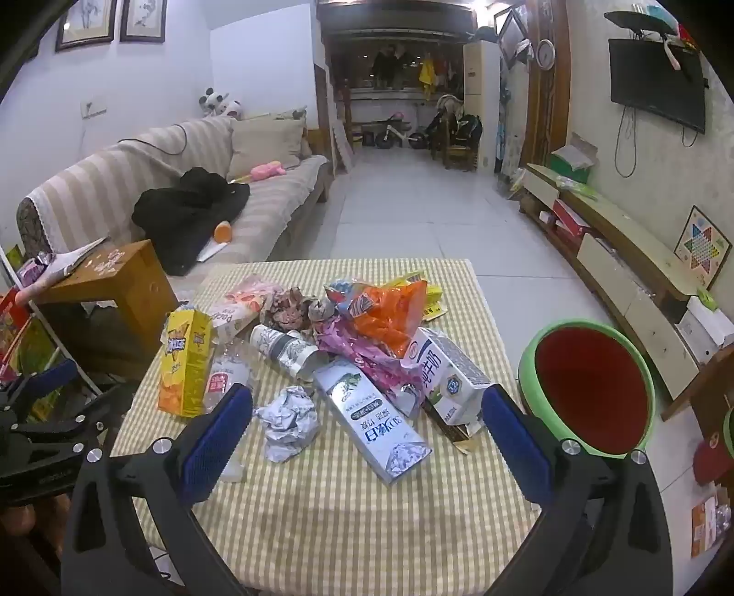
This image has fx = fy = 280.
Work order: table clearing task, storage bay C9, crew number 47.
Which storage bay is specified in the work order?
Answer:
Storage bay C9
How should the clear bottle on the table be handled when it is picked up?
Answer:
It should be gripped gently around its body so that its thin wall is not crushed.
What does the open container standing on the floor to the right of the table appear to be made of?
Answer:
It appears to be made of plastic.
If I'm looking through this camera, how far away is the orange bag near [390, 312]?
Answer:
Approximately 13.0 in
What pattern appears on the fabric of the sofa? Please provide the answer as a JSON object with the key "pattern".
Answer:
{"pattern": "stripes"}
